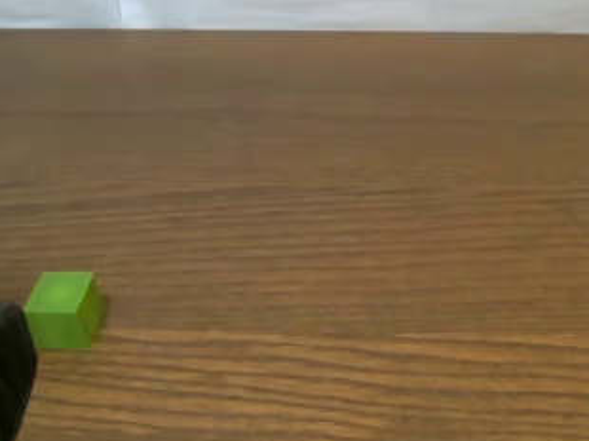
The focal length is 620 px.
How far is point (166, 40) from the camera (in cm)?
61.4
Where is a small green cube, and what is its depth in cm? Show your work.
Pixel: (61, 306)
Opposite edges: (62, 272), (62, 346)
Size in the image = 346 - 272 = 74 px
Physical size ≈ 3.5 cm
Depth = focal length · physical size / size in the image = 620 · 3.5 / 74 = 29.3 cm
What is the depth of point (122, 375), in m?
0.289
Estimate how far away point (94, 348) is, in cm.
30.1
